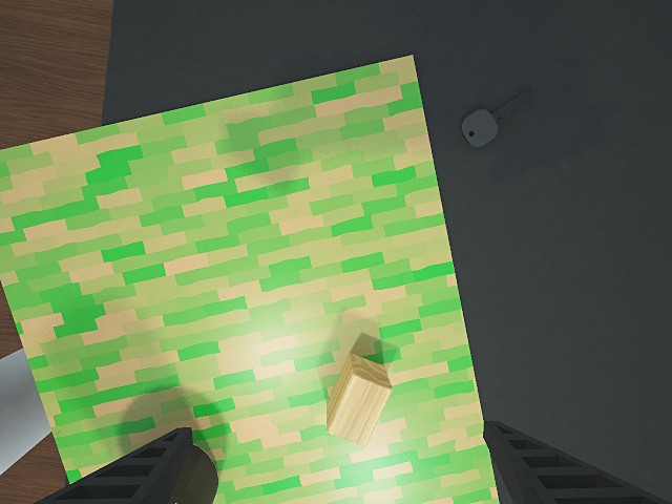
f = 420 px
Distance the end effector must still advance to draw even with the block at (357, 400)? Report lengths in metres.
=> Something like 0.116 metres.
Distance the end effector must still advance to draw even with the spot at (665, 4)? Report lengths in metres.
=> Something like 0.180 metres.
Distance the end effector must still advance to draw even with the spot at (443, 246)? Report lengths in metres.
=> Something like 0.163 metres.
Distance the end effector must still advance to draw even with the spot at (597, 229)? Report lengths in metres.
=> Something like 0.168 metres.
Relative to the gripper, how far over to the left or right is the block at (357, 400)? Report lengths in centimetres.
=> My estimate is 1.4 centimetres to the right.
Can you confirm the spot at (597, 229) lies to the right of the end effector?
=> Yes
